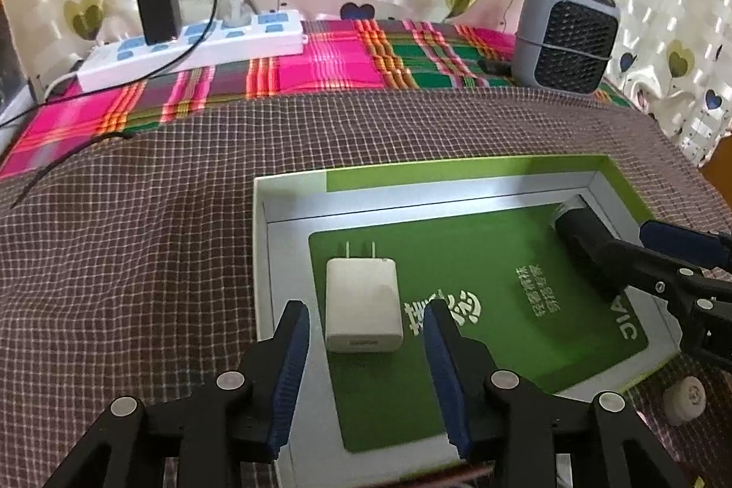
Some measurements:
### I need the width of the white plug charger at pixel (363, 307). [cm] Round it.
Something like 3 cm.

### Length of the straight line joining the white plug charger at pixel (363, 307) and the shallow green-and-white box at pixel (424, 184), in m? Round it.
Approximately 0.09 m.

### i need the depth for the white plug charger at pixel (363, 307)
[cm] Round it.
15 cm, roughly.

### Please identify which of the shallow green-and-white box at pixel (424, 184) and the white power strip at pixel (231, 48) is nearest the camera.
That would be the shallow green-and-white box.

